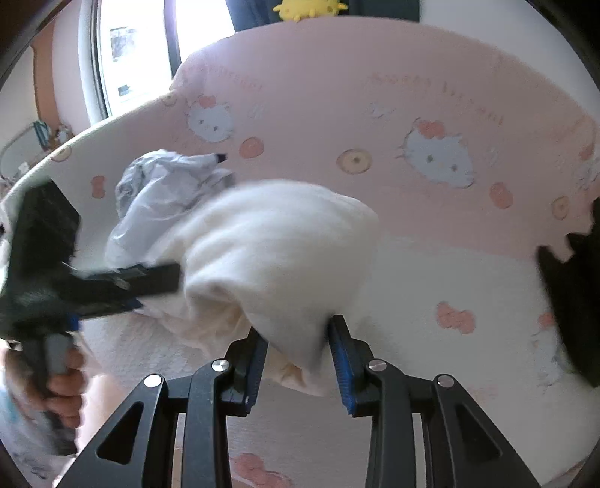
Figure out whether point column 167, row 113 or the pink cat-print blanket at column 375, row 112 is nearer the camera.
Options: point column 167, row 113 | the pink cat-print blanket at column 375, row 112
the pink cat-print blanket at column 375, row 112
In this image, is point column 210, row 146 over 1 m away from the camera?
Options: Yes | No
No
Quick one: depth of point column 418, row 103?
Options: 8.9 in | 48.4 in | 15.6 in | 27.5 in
15.6 in
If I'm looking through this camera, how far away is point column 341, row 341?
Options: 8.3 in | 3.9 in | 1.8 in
3.9 in
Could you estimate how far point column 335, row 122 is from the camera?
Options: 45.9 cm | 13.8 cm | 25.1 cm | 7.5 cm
45.9 cm
